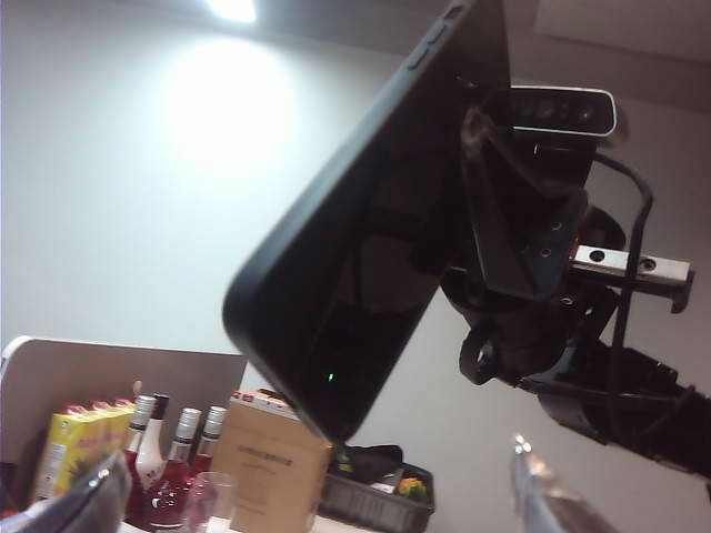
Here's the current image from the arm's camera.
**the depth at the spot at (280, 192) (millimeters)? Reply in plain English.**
The z-distance from the camera to the spot at (280, 192) is 2222 mm.

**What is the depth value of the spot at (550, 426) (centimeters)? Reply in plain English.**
From the lens, the spot at (550, 426) is about 209.0 cm away.

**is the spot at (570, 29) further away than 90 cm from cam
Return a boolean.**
True

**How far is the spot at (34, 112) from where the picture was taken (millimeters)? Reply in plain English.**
The camera sees the spot at (34, 112) at a depth of 2350 mm.

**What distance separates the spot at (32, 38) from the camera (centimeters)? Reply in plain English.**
The z-distance from the camera to the spot at (32, 38) is 238.5 cm.

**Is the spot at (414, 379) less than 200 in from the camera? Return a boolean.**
True

